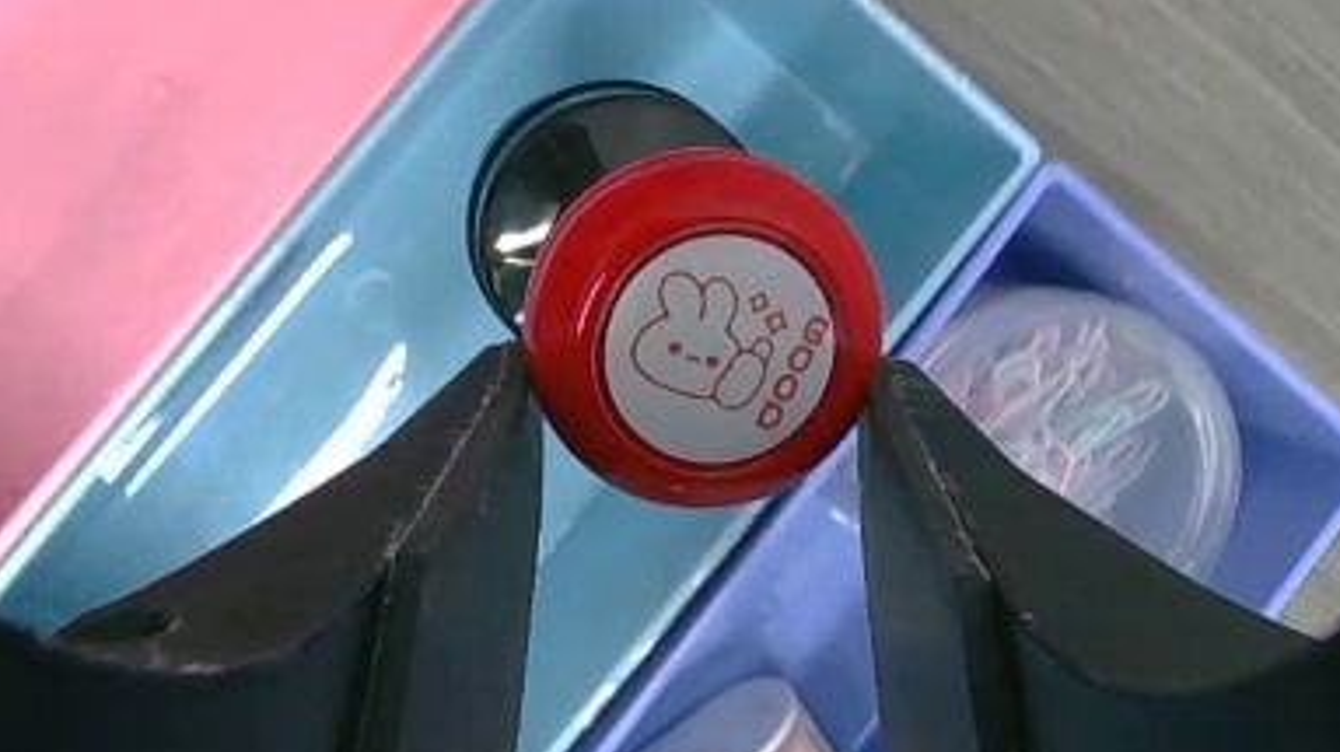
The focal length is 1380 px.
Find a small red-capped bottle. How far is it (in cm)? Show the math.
Position in the image: (690, 295)
Opposite edges: (531, 362), (834, 210)
Apparent size = sqrt((834 - 531)^2 + (362 - 210)^2) = 339 px
Physical size: about 3.3 cm
Distance from the camera = focal length * physical size / apparent size = 1380 * 3.3 / 339 = 13.4 cm
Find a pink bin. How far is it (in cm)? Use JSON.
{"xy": [43, 26], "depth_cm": 23.5}
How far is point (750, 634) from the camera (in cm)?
26.3
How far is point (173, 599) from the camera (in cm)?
7.9
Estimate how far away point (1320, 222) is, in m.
0.282
